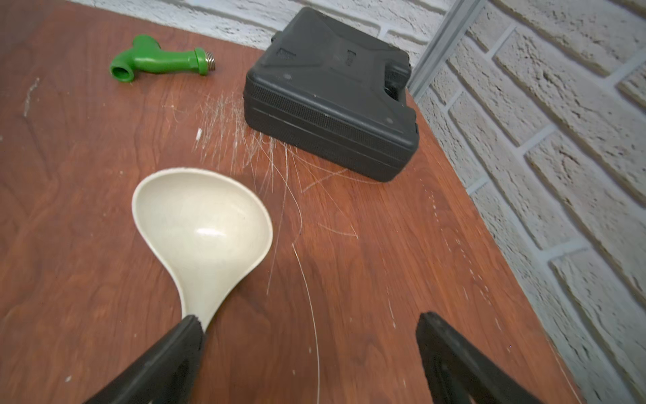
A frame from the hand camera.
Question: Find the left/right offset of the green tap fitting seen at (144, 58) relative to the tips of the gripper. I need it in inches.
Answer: Left: 7.3 in.

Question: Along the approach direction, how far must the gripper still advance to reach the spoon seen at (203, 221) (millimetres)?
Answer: ~79 mm.

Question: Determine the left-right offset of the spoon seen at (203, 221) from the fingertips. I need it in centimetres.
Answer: Left: 8.2 cm.

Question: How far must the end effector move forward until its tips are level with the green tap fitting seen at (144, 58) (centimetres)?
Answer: ~22.1 cm.

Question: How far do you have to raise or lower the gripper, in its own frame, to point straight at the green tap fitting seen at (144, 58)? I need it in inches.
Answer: Up: 4.1 in.

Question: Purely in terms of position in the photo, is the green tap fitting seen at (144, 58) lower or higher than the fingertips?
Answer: Higher.

